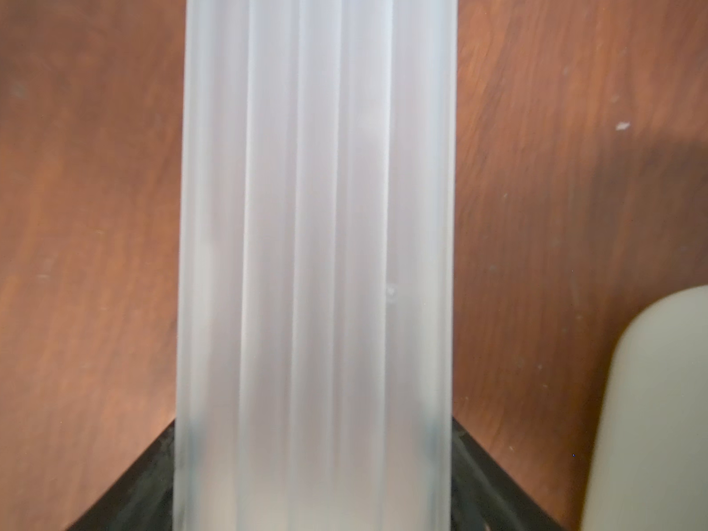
Between the spot at pixel (19,65) and the spot at pixel (460,493), which is nearer the lens?
(A) the spot at pixel (460,493) (B) the spot at pixel (19,65)
Answer: (A) the spot at pixel (460,493)
what's the real distance the spot at pixel (666,516) to the spot at pixel (19,65)
(A) 679 millimeters (B) 1455 millimeters (C) 316 millimeters
Answer: (C) 316 millimeters
Which is nearer to us in this shot, the spot at pixel (666,516) or the spot at pixel (606,115)?
(A) the spot at pixel (666,516) (B) the spot at pixel (606,115)
Answer: (A) the spot at pixel (666,516)
dist the spot at pixel (645,267) to the spot at pixel (562,143)?
(A) 223 millimeters (B) 122 millimeters (C) 67 millimeters
Answer: (C) 67 millimeters
Let me know the depth of the spot at pixel (584,82).
(A) 165 millimeters (B) 269 millimeters (C) 102 millimeters (D) 439 millimeters
Answer: (A) 165 millimeters
How far back from the lens is the spot at pixel (562,143)?
(A) 161 millimeters (B) 251 millimeters (C) 390 millimeters (D) 103 millimeters
Answer: (A) 161 millimeters
is the spot at pixel (645,267) closer than 70 millimeters to the camera
(A) No (B) Yes
Answer: (A) No
